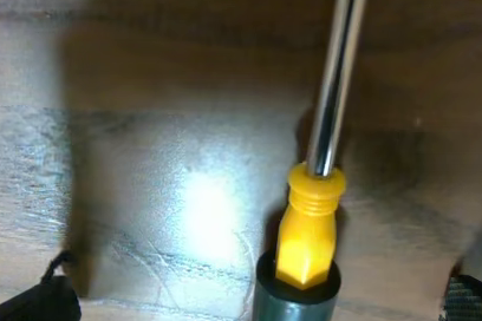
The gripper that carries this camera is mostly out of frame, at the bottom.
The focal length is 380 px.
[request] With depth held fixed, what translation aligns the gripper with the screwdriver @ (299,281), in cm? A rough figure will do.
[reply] Right by 1 centimeter, up by 2 centimeters.
